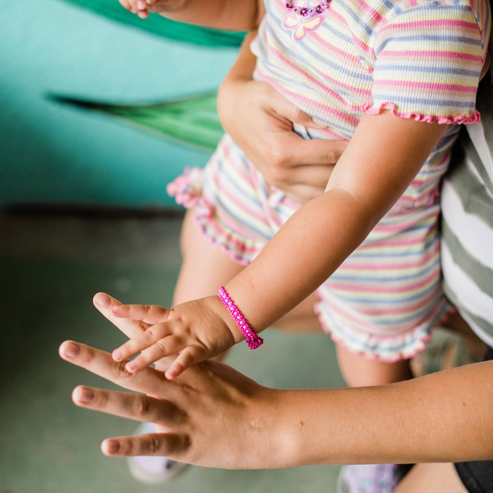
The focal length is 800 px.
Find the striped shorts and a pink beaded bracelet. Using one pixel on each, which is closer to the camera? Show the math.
Striped shorts: pixel (361, 285), depth: about 67.7 cm
Pink beaded bracelet: pixel (240, 320), depth: about 51.7 cm
Compare the depths: 51.7 < 67.7
Closer: pink beaded bracelet
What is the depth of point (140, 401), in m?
0.489
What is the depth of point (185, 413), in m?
0.508
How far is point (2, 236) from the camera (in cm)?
97.2
